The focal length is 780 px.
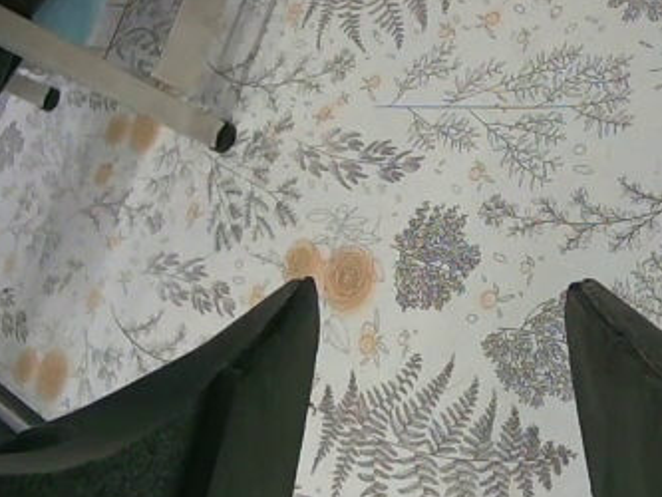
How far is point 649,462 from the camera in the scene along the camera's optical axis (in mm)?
88

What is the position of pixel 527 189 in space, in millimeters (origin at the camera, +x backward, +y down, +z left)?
(-402, -31, -104)

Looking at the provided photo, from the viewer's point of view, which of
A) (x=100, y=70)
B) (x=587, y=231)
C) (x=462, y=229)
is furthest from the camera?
(x=100, y=70)

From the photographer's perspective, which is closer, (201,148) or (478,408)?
(478,408)

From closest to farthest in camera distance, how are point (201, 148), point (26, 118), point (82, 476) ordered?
point (82, 476), point (201, 148), point (26, 118)

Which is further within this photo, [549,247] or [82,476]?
[549,247]

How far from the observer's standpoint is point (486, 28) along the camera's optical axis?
44.5cm

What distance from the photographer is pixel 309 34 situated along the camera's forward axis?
0.55 metres

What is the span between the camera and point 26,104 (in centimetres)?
78.2

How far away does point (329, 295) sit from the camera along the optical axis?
1.559ft

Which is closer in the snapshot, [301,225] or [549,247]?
[549,247]

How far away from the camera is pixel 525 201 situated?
1.315 feet

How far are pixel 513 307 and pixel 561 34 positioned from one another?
6.01 inches

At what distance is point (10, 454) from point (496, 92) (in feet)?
1.28

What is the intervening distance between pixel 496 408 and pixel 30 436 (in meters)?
0.33

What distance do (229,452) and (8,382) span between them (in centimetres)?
63.7

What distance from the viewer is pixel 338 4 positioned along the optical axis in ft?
1.75

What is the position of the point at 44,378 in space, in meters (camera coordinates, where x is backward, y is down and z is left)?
(-0.645, 0.099, 0.218)

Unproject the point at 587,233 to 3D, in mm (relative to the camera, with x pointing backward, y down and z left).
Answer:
(-374, -7, -127)

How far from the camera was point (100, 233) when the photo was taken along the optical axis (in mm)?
646

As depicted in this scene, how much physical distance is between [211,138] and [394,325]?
215 mm

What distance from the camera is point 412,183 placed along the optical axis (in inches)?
17.86

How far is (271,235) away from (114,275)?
0.16 meters
